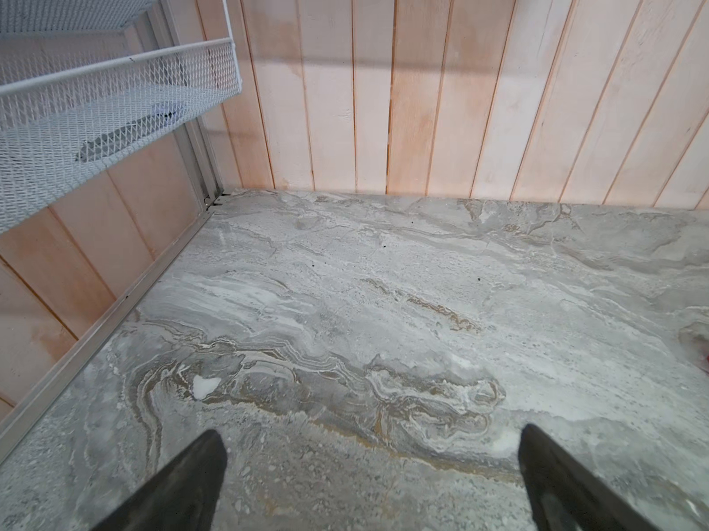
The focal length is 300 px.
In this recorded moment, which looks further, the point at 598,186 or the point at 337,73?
the point at 598,186

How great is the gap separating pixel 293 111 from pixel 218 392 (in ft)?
1.16

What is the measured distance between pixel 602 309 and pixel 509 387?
0.446 feet

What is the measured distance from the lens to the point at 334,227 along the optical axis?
0.38m

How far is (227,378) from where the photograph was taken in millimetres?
233

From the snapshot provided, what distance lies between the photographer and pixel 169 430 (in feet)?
0.68

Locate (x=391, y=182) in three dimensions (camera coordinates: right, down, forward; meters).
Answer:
(0.059, -0.121, 0.465)

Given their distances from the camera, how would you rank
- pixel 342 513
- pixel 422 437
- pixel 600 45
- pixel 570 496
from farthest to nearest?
pixel 600 45
pixel 422 437
pixel 342 513
pixel 570 496

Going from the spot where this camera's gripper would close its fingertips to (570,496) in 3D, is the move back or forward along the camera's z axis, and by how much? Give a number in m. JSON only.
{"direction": "back", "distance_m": 0.028}

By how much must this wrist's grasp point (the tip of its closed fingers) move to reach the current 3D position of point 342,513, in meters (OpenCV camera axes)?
(-0.012, 0.079, 0.073)

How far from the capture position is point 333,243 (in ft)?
1.17

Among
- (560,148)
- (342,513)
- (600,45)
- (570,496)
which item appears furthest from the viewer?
(560,148)

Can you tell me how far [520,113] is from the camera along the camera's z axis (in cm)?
39.2

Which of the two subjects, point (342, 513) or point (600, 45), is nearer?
point (342, 513)

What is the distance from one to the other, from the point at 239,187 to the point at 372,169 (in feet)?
0.71

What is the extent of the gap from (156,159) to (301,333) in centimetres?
29.6

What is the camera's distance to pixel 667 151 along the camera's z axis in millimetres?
391

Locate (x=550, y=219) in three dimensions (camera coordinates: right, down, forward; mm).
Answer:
(261, -57, 382)

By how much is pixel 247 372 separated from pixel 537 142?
1.483ft

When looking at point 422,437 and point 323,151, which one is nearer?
point 422,437

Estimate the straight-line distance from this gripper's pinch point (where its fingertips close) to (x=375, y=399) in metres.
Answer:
0.13

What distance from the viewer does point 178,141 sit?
0.42 metres

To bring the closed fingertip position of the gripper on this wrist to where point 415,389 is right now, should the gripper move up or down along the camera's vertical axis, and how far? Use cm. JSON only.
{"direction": "down", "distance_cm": 3.5}

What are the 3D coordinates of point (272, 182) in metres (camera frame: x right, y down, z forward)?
(-0.131, -0.123, 0.490)

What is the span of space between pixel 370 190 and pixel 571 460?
0.43m

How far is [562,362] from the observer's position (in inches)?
9.05

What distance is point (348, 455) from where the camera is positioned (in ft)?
0.62
